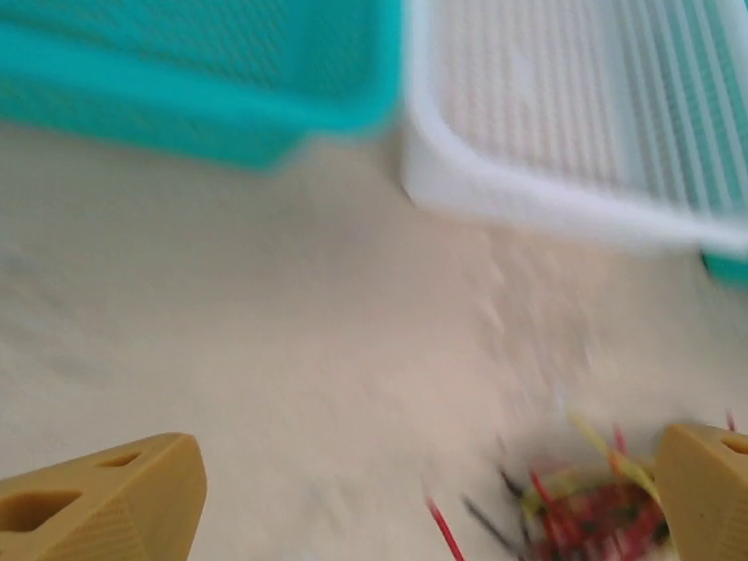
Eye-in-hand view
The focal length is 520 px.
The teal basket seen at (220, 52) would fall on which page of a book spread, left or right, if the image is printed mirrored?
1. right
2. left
1
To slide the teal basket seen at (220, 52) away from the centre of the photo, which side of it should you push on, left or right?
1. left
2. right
2
